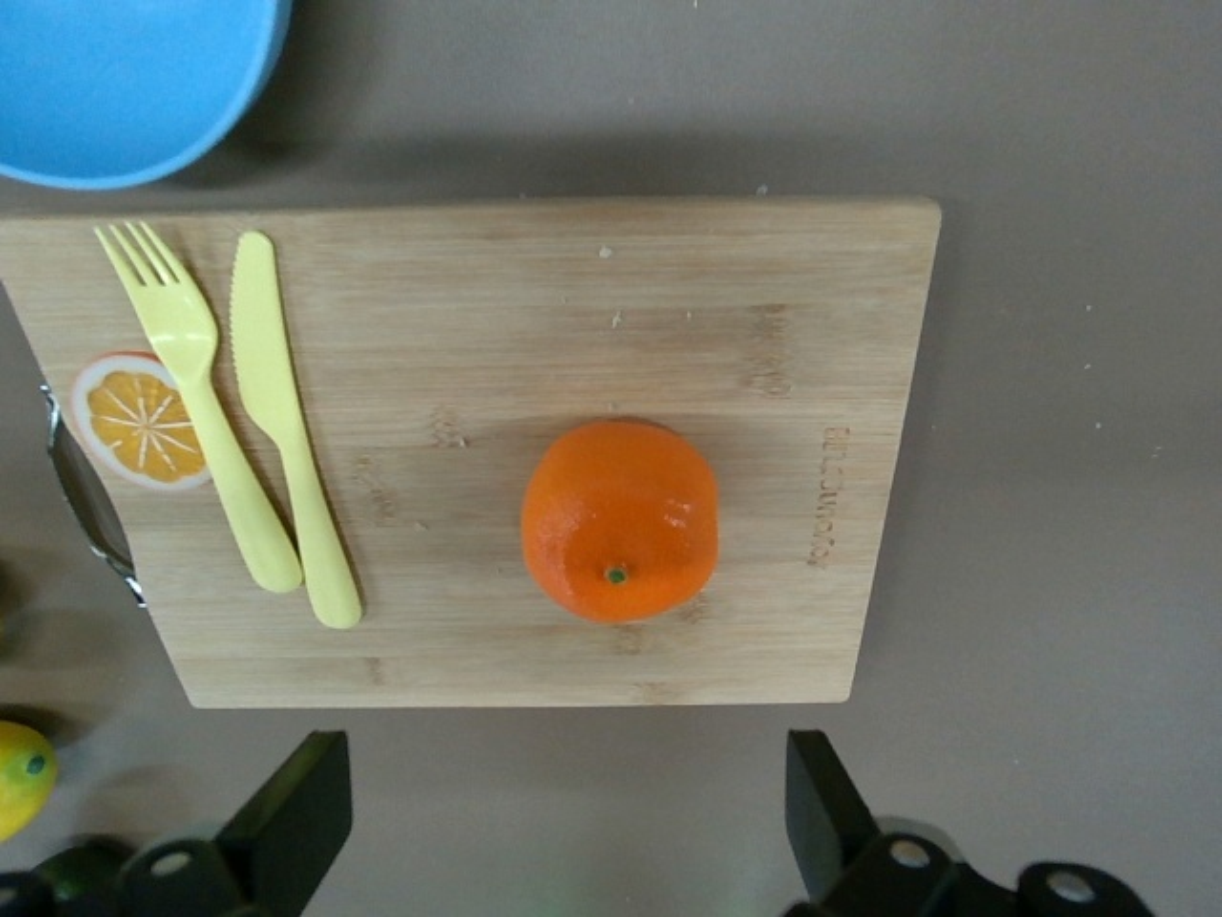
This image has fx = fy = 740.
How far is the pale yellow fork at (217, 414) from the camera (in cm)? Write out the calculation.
True size ~ 15.4 cm
Endpoints: (130, 222), (295, 585)
Size in the image = sqrt((295 - 130)**2 + (585 - 222)**2) = 399 px
Depth = focal length * true size / size in the image = 740 * 15.4 / 399 = 28.6 cm
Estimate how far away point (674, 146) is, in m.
0.251
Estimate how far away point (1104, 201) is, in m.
0.260
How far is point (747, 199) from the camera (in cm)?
25.4
